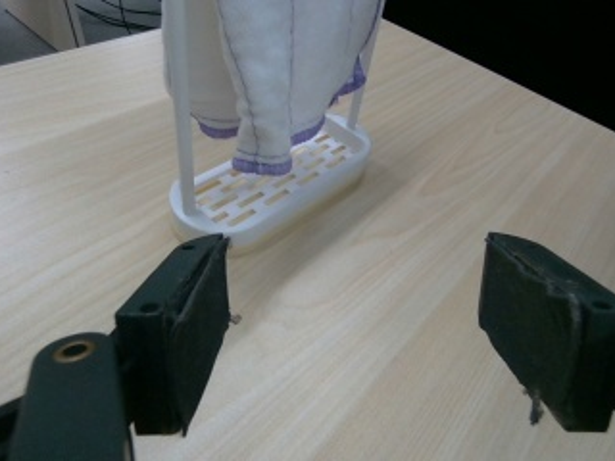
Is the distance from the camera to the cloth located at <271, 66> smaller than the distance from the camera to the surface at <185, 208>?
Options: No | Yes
Yes
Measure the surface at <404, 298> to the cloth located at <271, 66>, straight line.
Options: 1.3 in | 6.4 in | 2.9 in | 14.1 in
6.4 in
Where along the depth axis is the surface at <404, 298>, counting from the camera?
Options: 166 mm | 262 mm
262 mm
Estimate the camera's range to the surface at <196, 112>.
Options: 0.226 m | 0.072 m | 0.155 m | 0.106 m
0.226 m
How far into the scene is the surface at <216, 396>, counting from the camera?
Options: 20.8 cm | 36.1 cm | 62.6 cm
20.8 cm
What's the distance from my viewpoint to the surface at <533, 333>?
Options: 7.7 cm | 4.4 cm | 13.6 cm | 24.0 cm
7.7 cm
